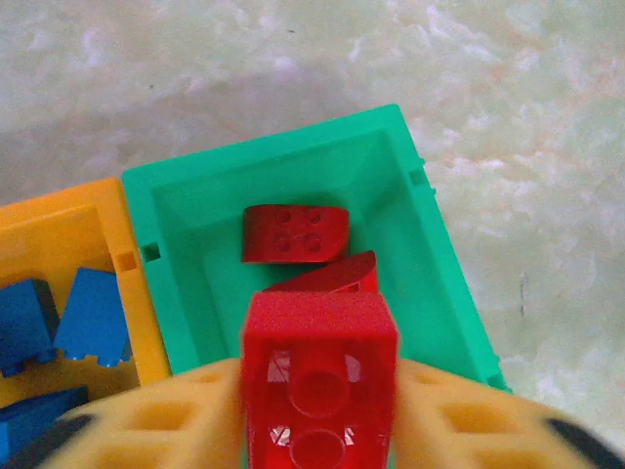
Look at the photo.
The red brick at pixel (x=317, y=342) is how far from the surface at (x=194, y=123) in centimeters? 19.9 cm
I want the one farther from the camera, the surface at (x=194, y=123) or the red brick at pixel (x=317, y=342). the surface at (x=194, y=123)
Checking: how far is the orange bin at pixel (x=59, y=220) from the desk at pixel (x=547, y=117) in centimeters? 29.6 cm
If I'm looking through this camera, how far away is the orange bin at pixel (x=59, y=220) in centimeters? 14.9 cm
camera to the desk at pixel (x=547, y=117) distance pls
(in centimeters) 26.4 cm
Next, the distance between the surface at (x=455, y=197) and the green bin at pixel (x=451, y=283). (in centimeters) 10.6 cm
Estimate depth: the green bin at pixel (x=451, y=283). (in centimeters) 15.7 cm
Order the surface at (x=72, y=234) and the surface at (x=455, y=197) by distance to the camera: which is closest? the surface at (x=72, y=234)
